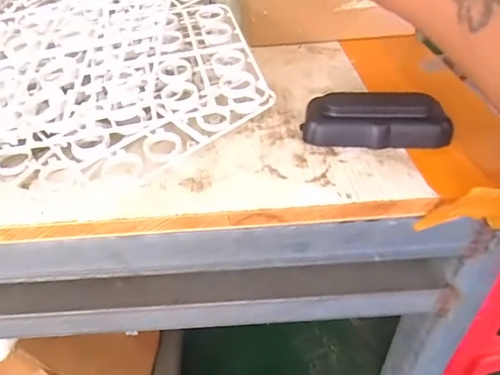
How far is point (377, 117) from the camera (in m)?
0.28
